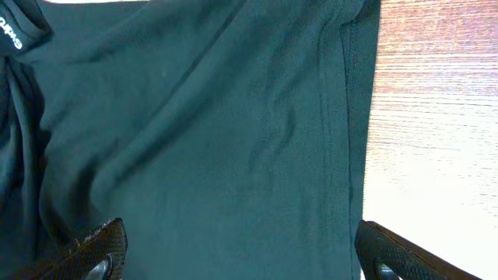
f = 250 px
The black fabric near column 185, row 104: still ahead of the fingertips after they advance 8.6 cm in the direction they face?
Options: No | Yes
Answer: Yes
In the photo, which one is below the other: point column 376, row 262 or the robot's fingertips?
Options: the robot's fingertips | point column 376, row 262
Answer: point column 376, row 262
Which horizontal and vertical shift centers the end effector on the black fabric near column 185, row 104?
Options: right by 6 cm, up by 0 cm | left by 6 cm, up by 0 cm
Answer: left by 6 cm, up by 0 cm
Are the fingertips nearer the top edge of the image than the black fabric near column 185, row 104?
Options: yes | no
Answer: no
